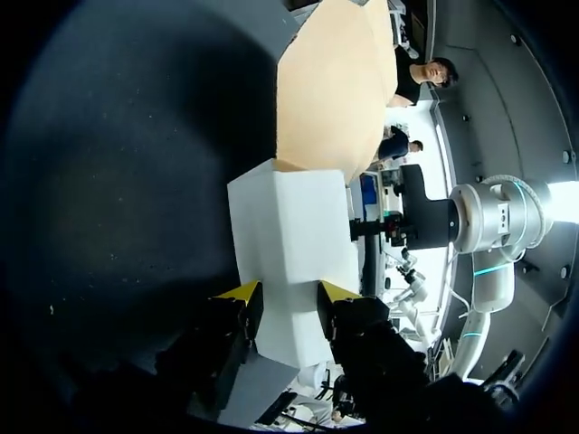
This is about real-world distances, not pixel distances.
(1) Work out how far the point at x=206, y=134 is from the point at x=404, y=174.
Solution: 8.9 inches
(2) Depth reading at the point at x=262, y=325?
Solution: 4.5 inches
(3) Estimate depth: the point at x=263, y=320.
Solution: 4.5 inches
